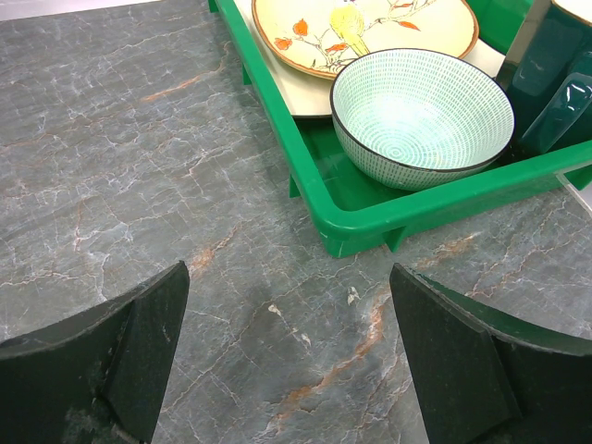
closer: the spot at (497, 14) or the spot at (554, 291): The spot at (554, 291).
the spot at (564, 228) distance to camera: 24.7 cm.
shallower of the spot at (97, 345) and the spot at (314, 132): The spot at (97, 345).
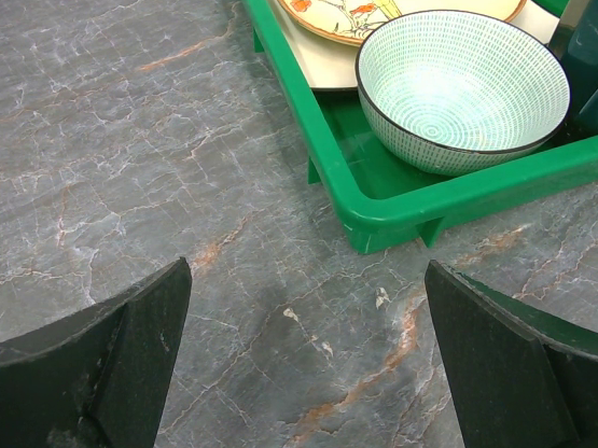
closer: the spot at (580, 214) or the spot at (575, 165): The spot at (575, 165).
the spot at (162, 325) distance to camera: 12.4 cm.
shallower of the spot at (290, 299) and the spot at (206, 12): The spot at (290, 299).
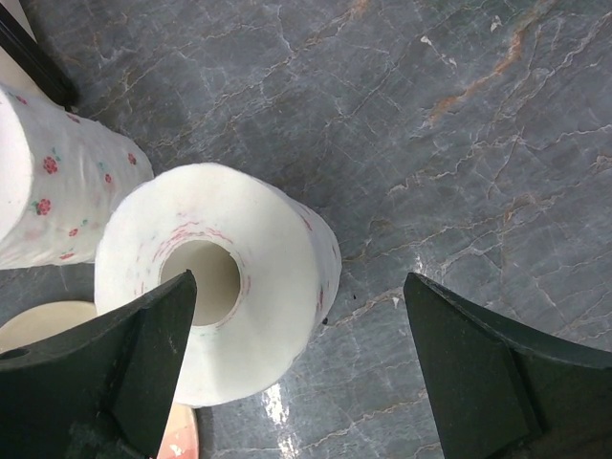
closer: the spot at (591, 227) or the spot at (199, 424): The spot at (591, 227).
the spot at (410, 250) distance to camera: 26.2 cm.
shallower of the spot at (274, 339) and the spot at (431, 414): The spot at (274, 339).
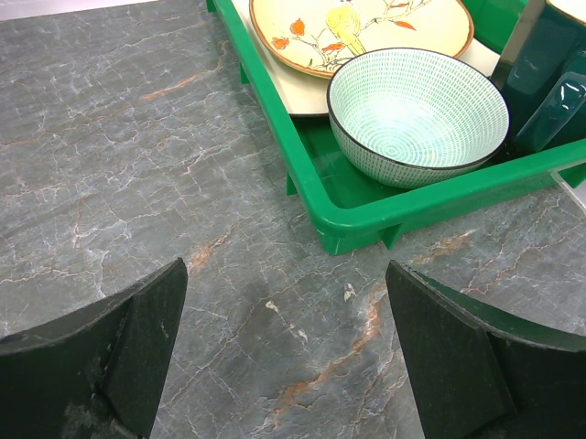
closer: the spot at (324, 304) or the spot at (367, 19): The spot at (324, 304).
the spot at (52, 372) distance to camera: 6.5 cm.
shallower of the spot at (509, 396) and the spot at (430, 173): The spot at (509, 396).
